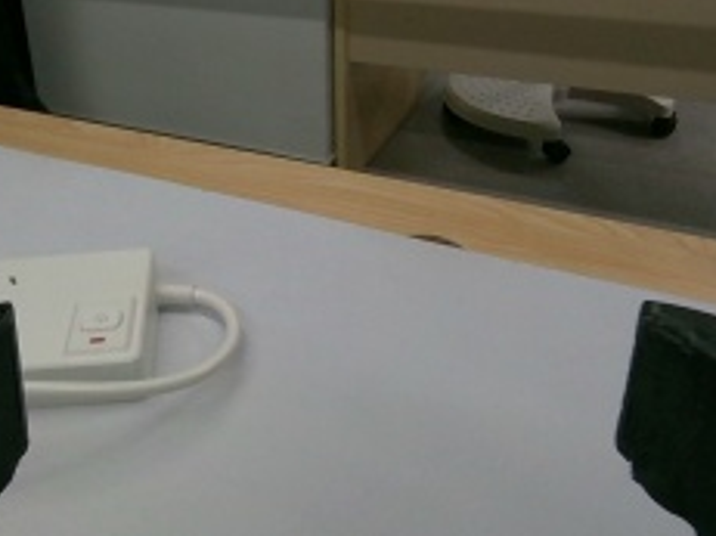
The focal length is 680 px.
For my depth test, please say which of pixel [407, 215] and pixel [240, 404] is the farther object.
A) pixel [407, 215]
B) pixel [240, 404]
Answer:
A) pixel [407, 215]
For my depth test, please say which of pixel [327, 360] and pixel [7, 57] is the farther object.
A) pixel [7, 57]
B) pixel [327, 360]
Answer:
A) pixel [7, 57]
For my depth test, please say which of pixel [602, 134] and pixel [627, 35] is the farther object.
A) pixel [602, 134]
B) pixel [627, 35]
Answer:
A) pixel [602, 134]
